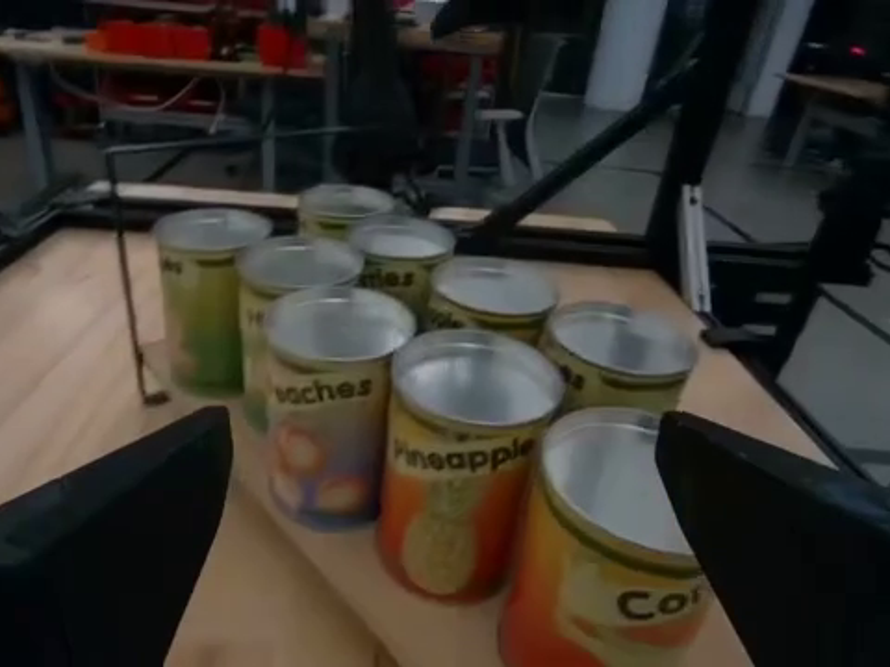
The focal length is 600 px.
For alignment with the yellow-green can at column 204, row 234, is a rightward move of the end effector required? Nope.
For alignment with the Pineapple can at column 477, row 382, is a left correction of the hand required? Nope.
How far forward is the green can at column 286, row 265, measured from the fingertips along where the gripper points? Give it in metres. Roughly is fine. 0.22
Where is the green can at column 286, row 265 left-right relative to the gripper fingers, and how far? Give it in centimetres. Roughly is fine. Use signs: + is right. -7
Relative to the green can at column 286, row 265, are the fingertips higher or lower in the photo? Lower.
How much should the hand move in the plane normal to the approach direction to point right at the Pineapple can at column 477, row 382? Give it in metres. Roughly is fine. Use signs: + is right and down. (0.02, 0.04)
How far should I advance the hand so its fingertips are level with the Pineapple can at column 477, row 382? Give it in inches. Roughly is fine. 5
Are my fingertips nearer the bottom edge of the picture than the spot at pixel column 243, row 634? Nope.
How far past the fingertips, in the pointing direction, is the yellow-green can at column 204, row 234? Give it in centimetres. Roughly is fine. 25
